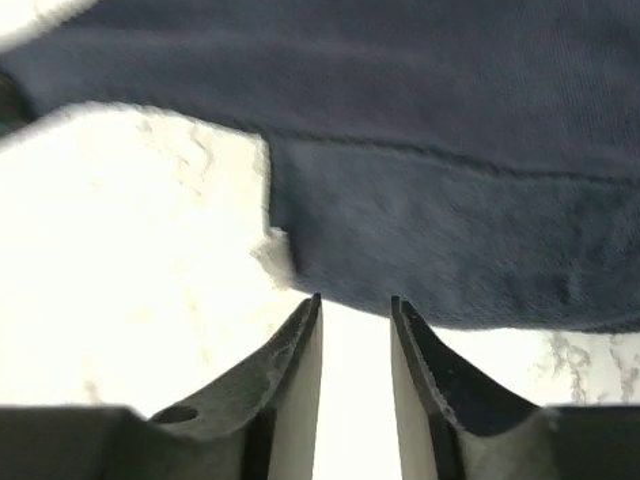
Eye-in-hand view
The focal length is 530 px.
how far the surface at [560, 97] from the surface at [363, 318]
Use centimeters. 12.5 centimeters
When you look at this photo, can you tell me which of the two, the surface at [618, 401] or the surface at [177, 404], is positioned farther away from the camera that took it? the surface at [618, 401]
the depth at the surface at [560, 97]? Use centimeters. 16.6 centimeters
